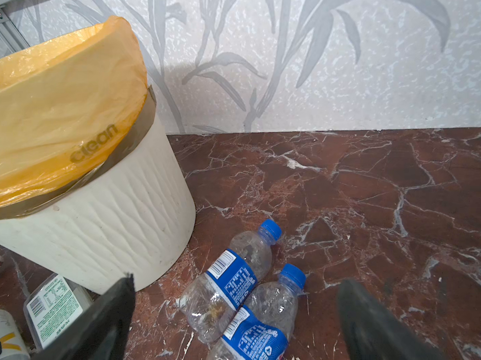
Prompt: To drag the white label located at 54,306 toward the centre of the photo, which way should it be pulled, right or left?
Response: right

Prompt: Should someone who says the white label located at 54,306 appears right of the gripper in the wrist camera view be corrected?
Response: yes

